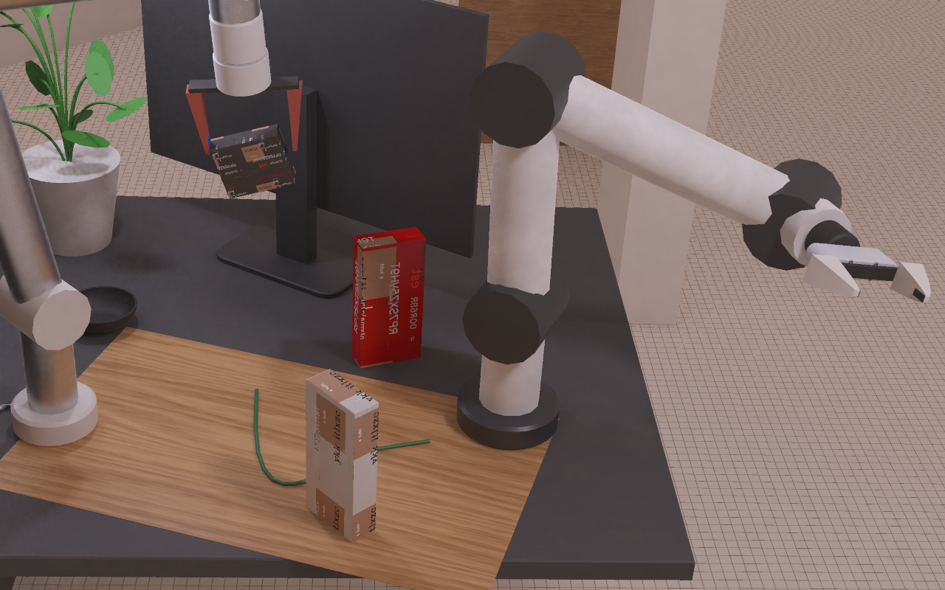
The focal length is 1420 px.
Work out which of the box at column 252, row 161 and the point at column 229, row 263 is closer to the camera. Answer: box at column 252, row 161
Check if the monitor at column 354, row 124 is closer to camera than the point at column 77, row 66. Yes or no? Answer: yes
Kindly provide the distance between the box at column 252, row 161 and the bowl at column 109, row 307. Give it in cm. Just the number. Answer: 34
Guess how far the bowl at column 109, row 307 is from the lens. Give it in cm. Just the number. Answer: 198
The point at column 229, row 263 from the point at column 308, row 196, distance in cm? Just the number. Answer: 17
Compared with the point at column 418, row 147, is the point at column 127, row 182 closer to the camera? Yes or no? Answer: no
